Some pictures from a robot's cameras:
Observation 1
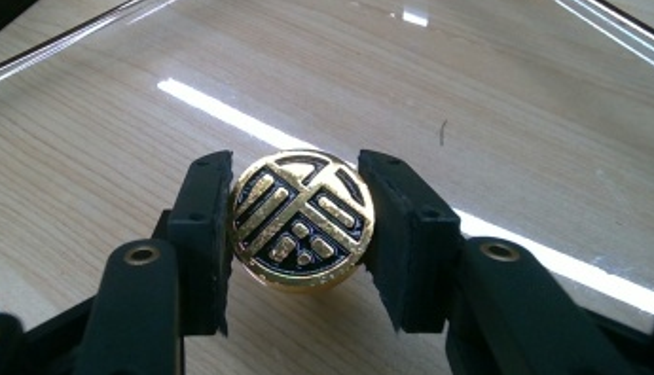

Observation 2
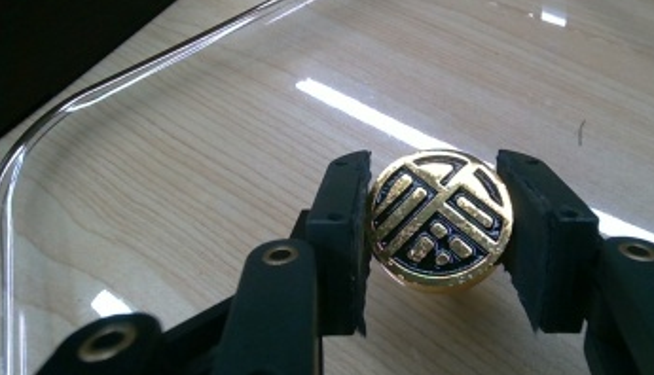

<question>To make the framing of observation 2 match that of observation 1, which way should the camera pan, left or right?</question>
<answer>right</answer>
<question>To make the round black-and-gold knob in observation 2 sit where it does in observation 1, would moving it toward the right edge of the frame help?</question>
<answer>no</answer>
